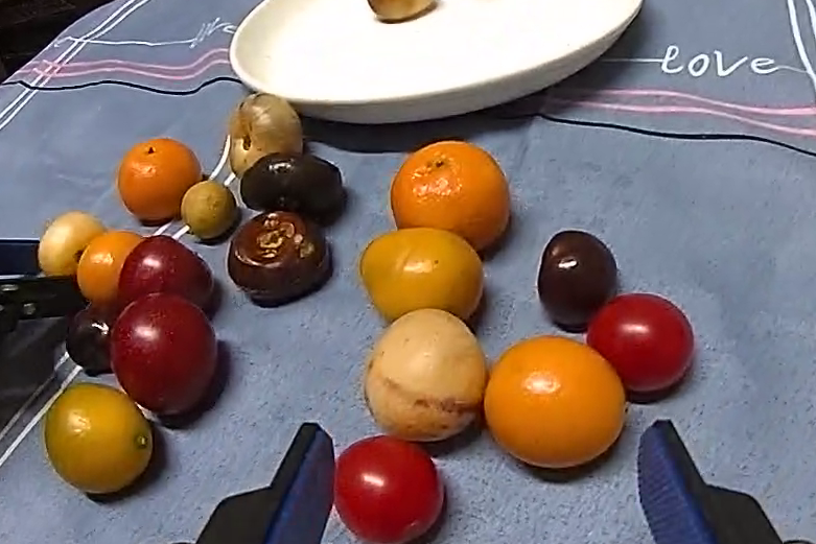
Would swinging the camera left bring the red round fruit at pixel (642, 333) closer to the middle of the image? Return JSON. -> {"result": "no"}
If this image were mirrored top-to-bottom, would the small tan round fruit at pixel (426, 372) then be to the left or right of the orange fruit at pixel (554, 404)? Return JSON. -> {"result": "left"}
With zero at the image's left edge, would a horizontal ruler reading at the orange fruit at pixel (554, 404) exceed one at the small tan round fruit at pixel (426, 372)? Return JSON. -> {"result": "yes"}
Would cropping away the right half of the photo leave the red round fruit at pixel (642, 333) in it? Return JSON. -> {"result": "no"}
